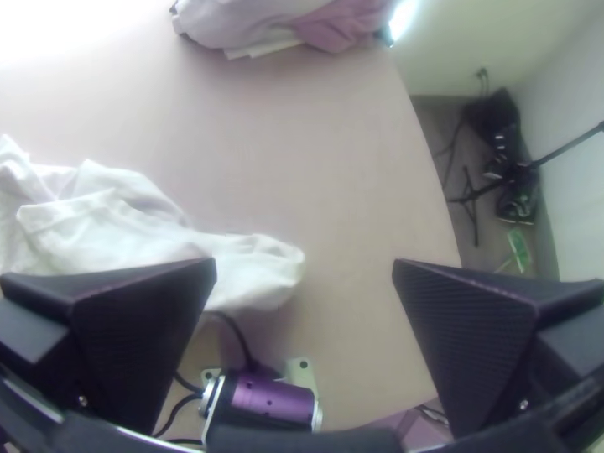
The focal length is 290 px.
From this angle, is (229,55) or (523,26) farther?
(523,26)

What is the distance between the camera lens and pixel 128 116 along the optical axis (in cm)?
30.3

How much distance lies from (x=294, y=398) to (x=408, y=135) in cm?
31.7

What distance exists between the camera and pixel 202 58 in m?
0.33

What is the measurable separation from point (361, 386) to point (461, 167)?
1344 mm

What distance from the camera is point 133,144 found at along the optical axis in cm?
29.8

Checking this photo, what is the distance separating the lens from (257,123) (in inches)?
12.50

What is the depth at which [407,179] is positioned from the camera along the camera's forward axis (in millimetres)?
323

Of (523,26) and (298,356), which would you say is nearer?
(298,356)

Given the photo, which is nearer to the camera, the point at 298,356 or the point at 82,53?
the point at 298,356

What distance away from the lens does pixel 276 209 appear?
0.30m

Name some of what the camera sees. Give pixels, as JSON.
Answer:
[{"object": "cable", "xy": [242, 341]}]

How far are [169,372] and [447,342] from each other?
3.31 inches

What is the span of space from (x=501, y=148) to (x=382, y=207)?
1411mm

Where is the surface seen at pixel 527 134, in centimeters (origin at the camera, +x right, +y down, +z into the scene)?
(129.0, -48.0, 120.9)

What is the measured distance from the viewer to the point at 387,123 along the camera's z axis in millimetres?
334

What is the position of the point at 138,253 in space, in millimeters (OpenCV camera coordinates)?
(-161, 31, 253)

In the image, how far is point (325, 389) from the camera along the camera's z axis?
276 mm
